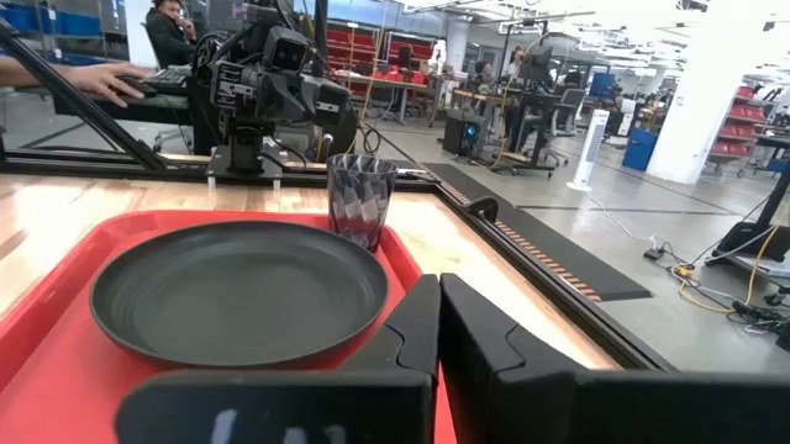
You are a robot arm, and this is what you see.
The lateral move that lines the hand up with the tray at pixel <69, 375> is 24.4 cm left.
To be level with the cup at pixel <361, 174>, the gripper must still advance 37.1 cm.
The cup at pixel <361, 174> is positioned to the gripper's left.
